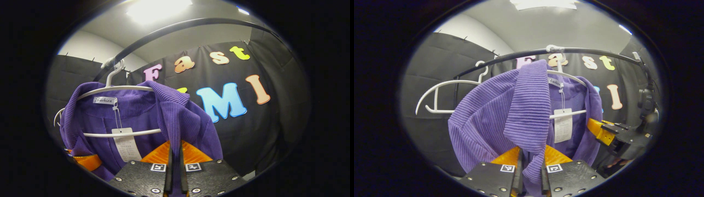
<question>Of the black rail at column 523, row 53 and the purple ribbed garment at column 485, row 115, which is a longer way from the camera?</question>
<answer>black rail</answer>
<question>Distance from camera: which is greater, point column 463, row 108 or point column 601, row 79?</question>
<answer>point column 601, row 79</answer>
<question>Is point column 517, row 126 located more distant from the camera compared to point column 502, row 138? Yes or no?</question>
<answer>No.</answer>
